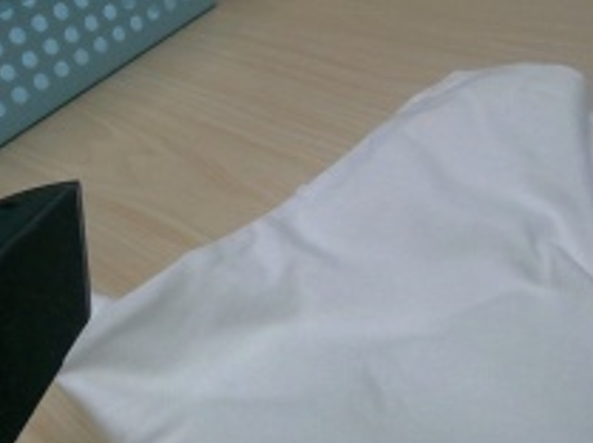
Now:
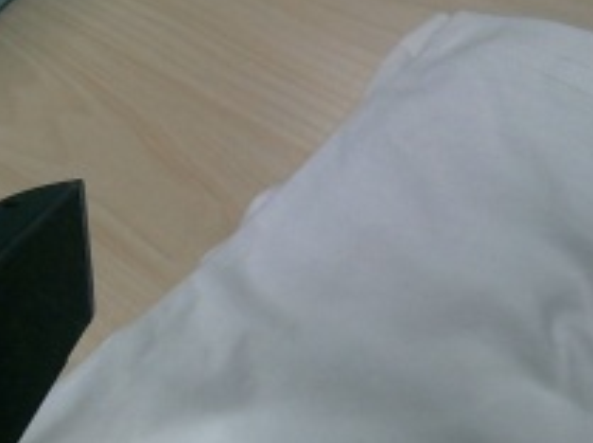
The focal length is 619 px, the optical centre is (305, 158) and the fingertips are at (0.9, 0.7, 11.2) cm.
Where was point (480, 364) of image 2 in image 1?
[482, 272]
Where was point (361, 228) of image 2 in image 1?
[386, 190]
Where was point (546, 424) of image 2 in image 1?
[536, 306]
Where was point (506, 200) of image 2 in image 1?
[495, 165]
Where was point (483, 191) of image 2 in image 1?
[478, 161]
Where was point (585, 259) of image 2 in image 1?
[558, 202]
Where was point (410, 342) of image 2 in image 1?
[427, 260]
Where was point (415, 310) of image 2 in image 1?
[429, 240]
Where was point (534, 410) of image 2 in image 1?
[526, 298]
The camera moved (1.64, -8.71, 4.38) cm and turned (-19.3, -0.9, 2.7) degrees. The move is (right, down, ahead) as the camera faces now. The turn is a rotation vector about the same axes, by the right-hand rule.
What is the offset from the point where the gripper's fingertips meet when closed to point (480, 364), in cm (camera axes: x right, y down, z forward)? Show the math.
Same point in image 1: (482, 272)
Lens distortion: small
Without the rotation = (482, 272) rotated by (19.3, 0.9, -2.7) degrees = (492, 53)
Shift in y = 53 − 364 = -311 px
Pixels from centre = 53 − 158 = -105 px
Depth = (focal length × move down − pixels from centre × move ahead) / shift = (619 × (-8.71) − (-105) × 4.38) / (-311) = (-5391.49 − (-459.9)) / (-311) = -4931.59 / (-311) = 15.9 cm
Right of the camera = (x − centre x) × depth / focal length = (480 − 305) × 15.9 / 619 = 4.5 cm
Down from the camera = (y − centre y) × depth / focal length = (364 − 158) × 15.9 / 619 = 5.3 cm
From the fingertips = (right, down, depth) − fingertips = (4.5, 5.3, 15.9) − (0.9, 0.7, 11.2) = (3.6, 4.6, 4.7) cm
Is that point where the fingertips would close? no
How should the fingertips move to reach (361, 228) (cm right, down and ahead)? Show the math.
Same point in image 1: (386, 190)
Lens distortion: small
Without the rotation = (386, 190) rotated by (19.3, 0.9, -2.7) degrees = (396, -28)
Shift in y = -28 − 228 = -256 px
Pixels from centre = -28 − 158 = -186 px
Depth = (focal length × move down − pixels from centre × move ahead) / shift = (619 × (-8.71) − (-186) × 4.38) / (-256) = (-5391.49 − (-814.68)) / (-256) = -4576.81 / (-256) = 17.9 cm
Right of the camera = (x − centre x) × depth / focal length = (361 − 305) × 17.9 / 619 = 1.6 cm
Down from the camera = (y − centre y) × depth / focal length = (228 − 158) × 17.9 / 619 = 2.0 cm
From the fingertips = (right, down, depth) − fingertips = (1.6, 2.0, 17.9) − (0.9, 0.7, 11.2) = (0.7, 1.3, 6.7) cm
Is that point where the fingertips would close? no
